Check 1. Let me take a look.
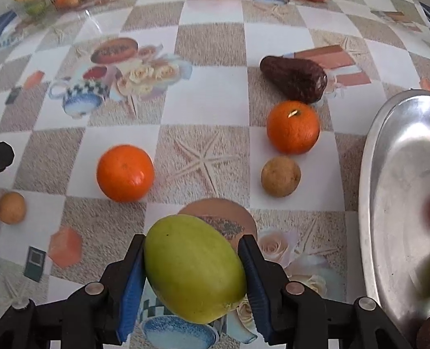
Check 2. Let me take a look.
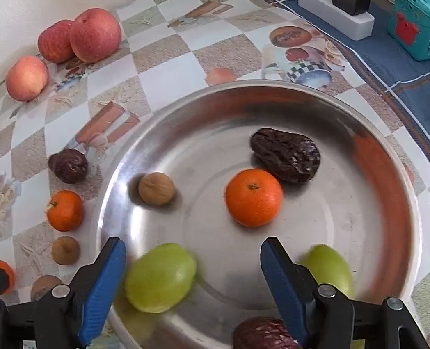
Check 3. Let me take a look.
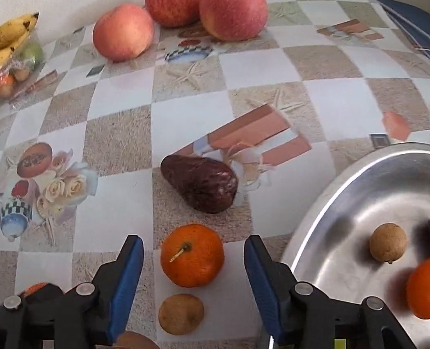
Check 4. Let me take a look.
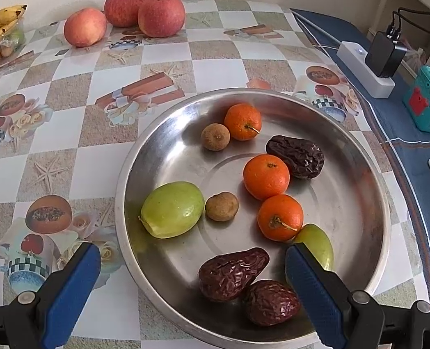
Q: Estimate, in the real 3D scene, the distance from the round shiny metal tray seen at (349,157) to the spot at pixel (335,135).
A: about 26 mm
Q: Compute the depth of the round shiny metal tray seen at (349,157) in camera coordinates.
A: about 225 mm
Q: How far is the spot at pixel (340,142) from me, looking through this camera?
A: about 230 mm
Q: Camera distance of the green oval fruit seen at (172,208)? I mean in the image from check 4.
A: about 174 mm
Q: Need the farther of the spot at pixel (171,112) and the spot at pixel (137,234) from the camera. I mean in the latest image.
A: the spot at pixel (171,112)
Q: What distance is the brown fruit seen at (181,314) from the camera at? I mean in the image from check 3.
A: about 118 mm
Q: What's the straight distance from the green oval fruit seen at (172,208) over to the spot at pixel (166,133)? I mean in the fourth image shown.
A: about 77 mm
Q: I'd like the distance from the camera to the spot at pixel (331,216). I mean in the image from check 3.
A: about 129 mm
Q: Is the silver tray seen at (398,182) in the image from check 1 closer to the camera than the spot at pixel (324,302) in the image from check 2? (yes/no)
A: no
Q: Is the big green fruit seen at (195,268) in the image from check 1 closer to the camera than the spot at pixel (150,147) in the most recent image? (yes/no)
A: yes
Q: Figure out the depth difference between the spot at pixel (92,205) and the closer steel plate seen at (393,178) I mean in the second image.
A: about 56 mm
